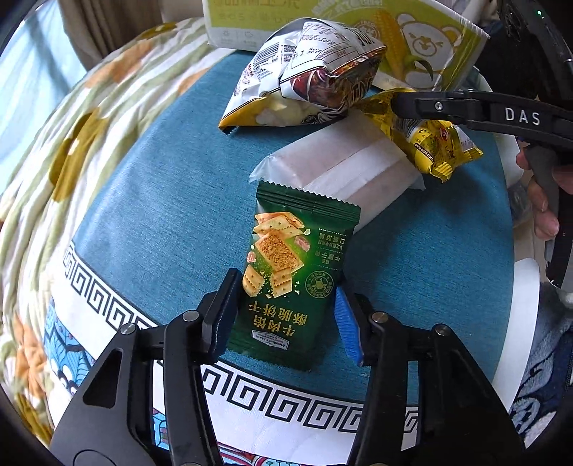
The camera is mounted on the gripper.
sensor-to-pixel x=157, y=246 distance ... 13.5 cm
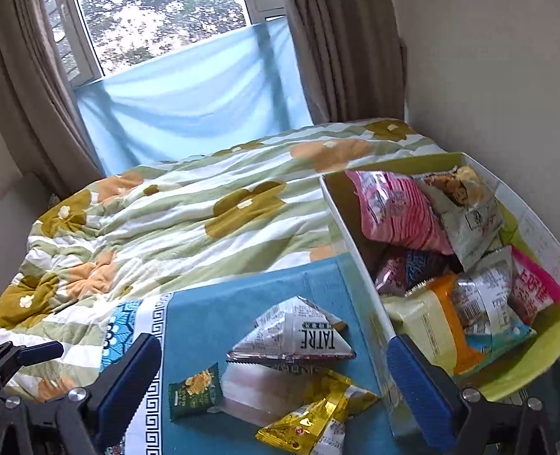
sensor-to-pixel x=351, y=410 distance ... 21.8 cm
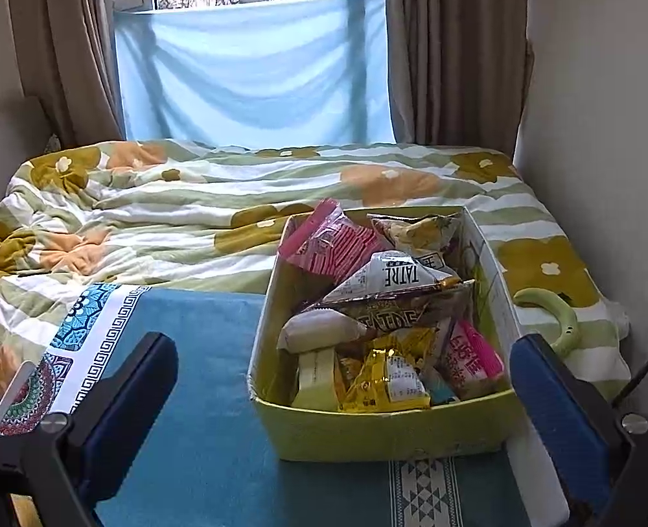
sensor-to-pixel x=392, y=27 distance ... 124.5 cm
